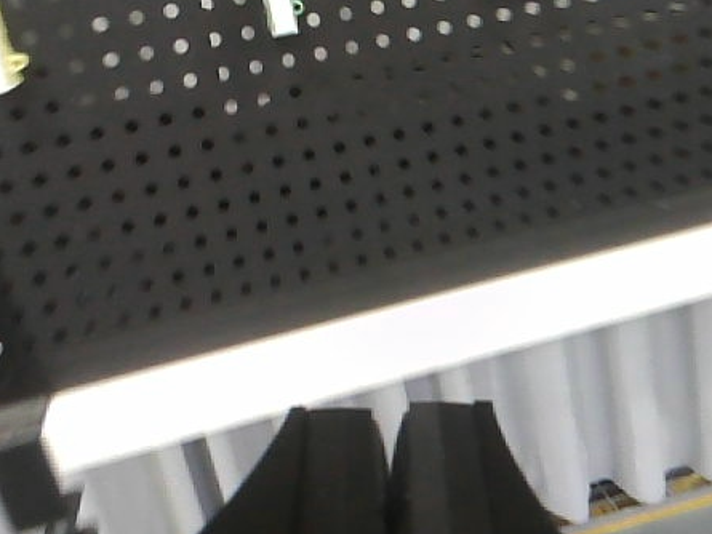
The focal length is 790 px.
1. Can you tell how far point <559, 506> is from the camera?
around 137.3 cm
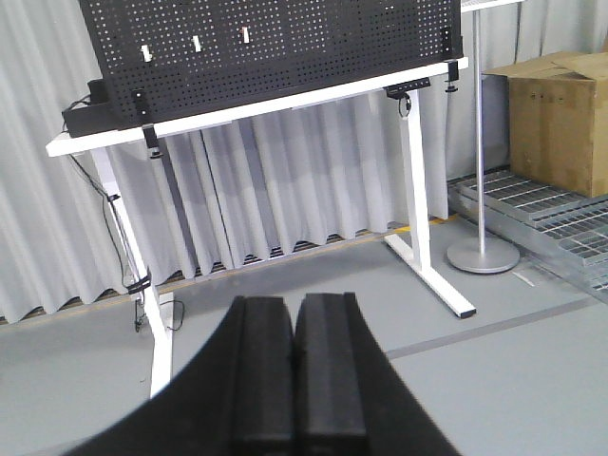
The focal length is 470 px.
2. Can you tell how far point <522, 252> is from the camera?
around 187.6 cm
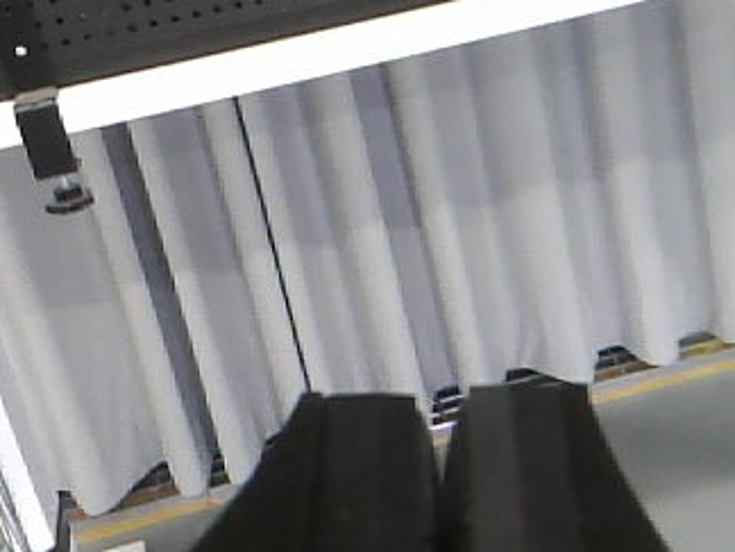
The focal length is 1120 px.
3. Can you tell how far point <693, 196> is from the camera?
around 174.2 cm
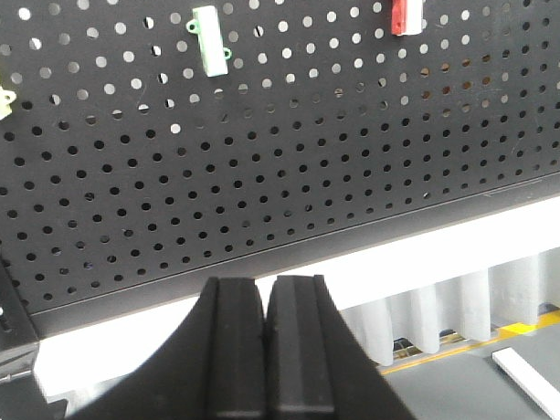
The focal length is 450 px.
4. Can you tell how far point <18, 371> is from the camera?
around 29.2 cm
